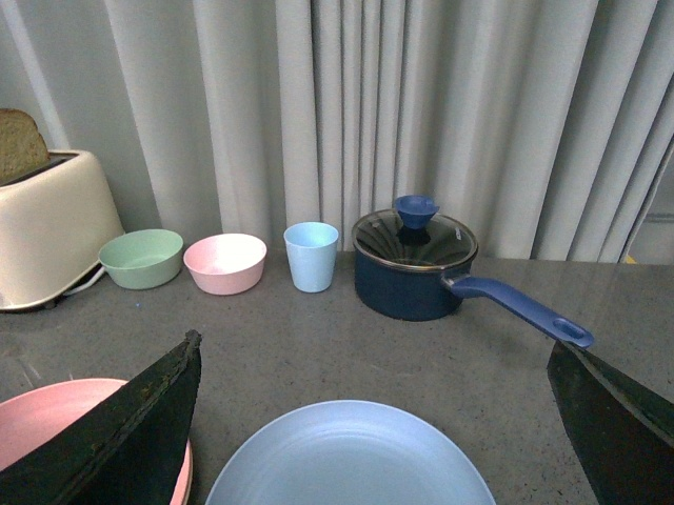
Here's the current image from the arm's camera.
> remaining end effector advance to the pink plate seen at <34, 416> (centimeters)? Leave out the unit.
18.3
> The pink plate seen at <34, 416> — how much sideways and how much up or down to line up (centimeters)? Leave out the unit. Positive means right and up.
-29.0, -25.0
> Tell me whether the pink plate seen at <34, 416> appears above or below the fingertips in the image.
below
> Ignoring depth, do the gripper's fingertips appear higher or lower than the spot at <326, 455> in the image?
higher
